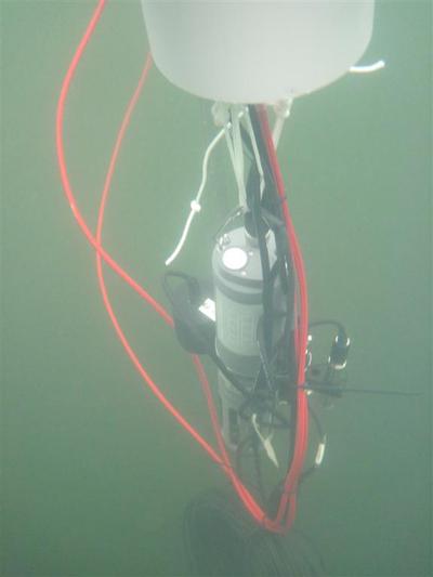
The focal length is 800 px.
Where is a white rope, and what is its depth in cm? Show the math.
Pixel: (196, 199)
Edges: (168, 265), (220, 130)
Size in pixels = √((220 − 168)² + (265 − 130)²) = 145 px
True size ≈ 18.1 cm
Distance = focal length × true size ÷ size in pixels = 800 × 18.1 ÷ 145 = 99.9 cm
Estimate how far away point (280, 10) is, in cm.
75.0
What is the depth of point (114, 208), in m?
1.352
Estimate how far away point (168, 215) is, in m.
1.365
